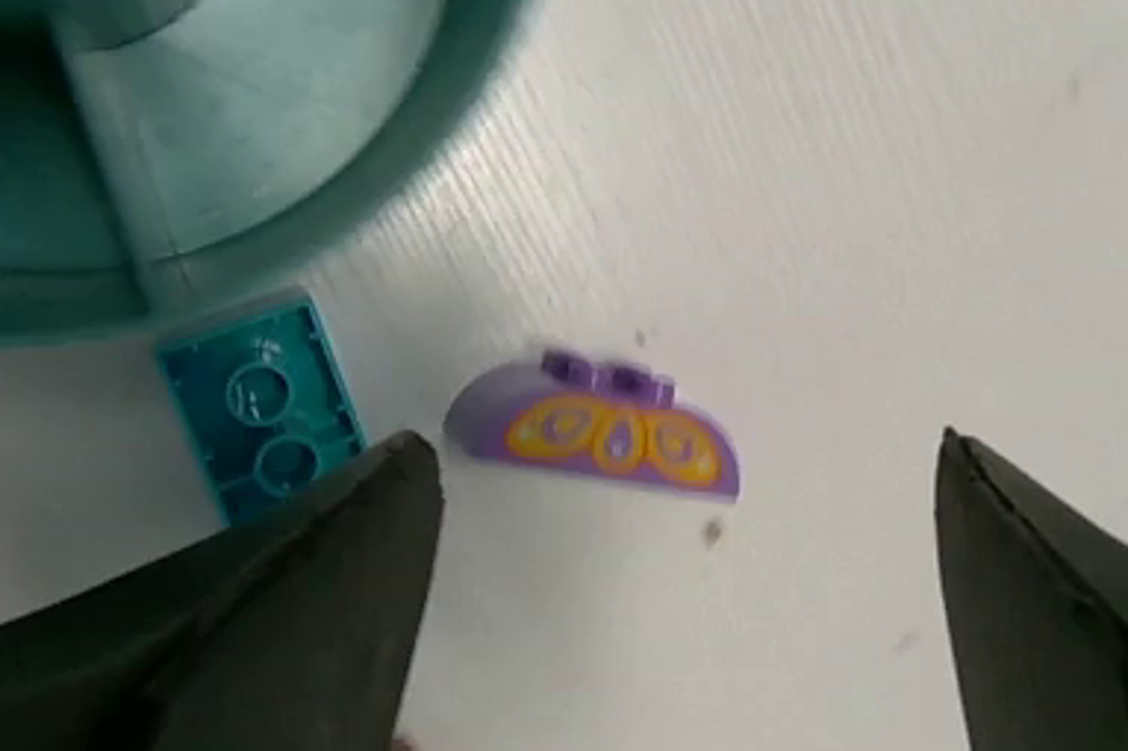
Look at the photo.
How broad is the purple half-round lego? (Unit: m) Answer in a sentence.
To fit around the purple half-round lego, the fingers should spread 0.028 m.
Give the true size of the purple half-round lego along its longest axis. (Unit: m) Answer in a sentence.
The real-world length of the purple half-round lego comes to approximately 0.071 m.
What depth does the camera see the bowl at? (Unit: m) Answer in a sentence.
Along the camera's viewing axis, the bowl is 0.172 m out.
